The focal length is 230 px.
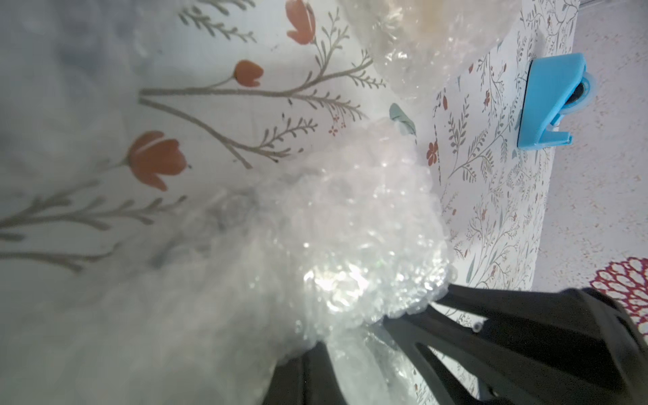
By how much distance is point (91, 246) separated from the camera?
0.198 feet

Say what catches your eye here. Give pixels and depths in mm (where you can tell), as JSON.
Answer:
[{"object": "bubble wrap", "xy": [350, 227]}, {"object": "blue tape dispenser", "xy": [547, 105], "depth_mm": 288}]

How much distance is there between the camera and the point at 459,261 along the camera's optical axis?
0.243m

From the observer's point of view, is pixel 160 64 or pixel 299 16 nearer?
pixel 160 64

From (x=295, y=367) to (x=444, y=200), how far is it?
196mm

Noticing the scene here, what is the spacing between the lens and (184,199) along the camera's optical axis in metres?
0.071

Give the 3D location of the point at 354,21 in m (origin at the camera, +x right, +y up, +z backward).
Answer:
(0.018, 0.073, -0.098)

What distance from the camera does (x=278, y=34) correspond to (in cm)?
8.0

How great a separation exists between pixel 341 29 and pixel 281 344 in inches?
4.64

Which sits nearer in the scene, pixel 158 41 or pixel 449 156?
pixel 158 41

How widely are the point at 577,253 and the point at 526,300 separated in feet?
1.988

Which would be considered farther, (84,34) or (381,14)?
(381,14)

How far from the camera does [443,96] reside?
184 millimetres

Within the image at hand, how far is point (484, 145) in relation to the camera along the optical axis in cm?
24.5

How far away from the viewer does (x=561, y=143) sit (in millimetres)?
303

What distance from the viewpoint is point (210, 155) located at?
7.3 cm

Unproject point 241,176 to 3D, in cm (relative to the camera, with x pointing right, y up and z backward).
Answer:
(-2.6, 0.8, -8.0)

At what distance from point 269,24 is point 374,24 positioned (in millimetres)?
53
